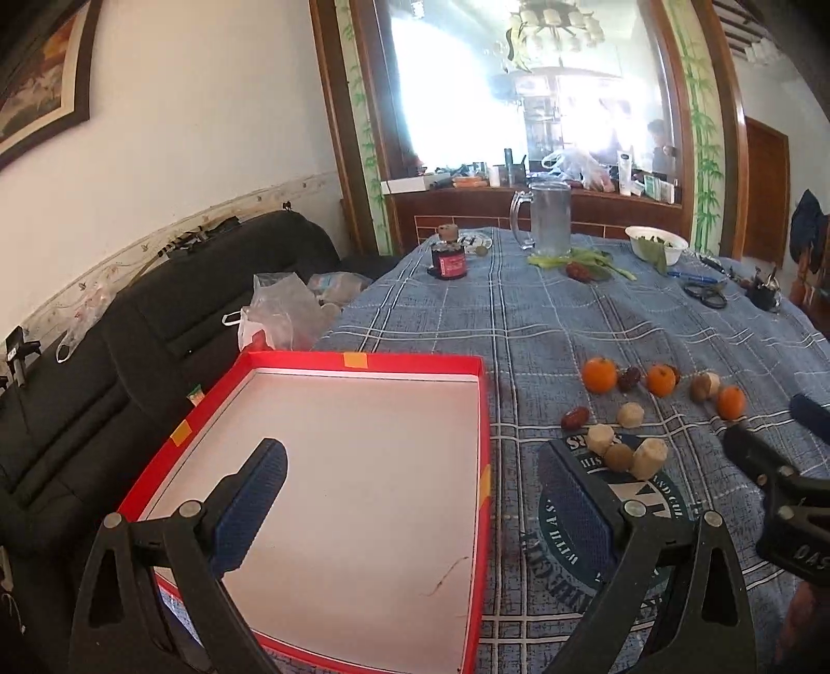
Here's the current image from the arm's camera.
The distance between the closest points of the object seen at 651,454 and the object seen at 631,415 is 36 mm.
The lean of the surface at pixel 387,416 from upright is 87°.
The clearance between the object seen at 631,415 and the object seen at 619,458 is 35 mm.
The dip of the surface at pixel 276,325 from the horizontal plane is 66°.
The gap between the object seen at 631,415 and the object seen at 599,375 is 28 mm.
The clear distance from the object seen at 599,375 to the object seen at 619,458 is 72 mm.
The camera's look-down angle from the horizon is 31°.
